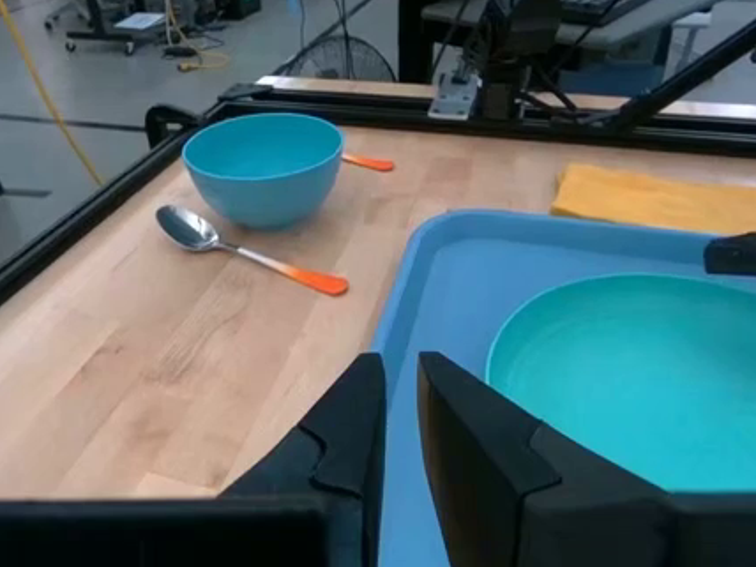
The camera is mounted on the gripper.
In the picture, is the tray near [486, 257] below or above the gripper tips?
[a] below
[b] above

b

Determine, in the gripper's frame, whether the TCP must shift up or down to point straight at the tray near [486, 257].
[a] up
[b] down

b

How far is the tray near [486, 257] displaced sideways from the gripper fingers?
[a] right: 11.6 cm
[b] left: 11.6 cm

a

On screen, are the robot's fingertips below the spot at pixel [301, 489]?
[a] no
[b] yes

a

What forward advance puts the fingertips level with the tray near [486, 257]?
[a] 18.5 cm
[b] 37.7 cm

b

